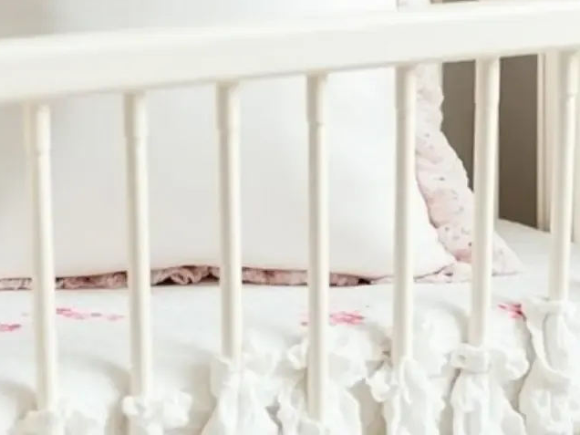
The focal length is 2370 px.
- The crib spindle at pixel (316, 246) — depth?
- About 1661 mm.
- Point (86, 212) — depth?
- About 1838 mm.
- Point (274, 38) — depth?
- About 1608 mm.
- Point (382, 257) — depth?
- About 1859 mm.
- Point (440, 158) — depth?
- About 1946 mm.
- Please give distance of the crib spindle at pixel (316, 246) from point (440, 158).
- Straight line: 312 mm.
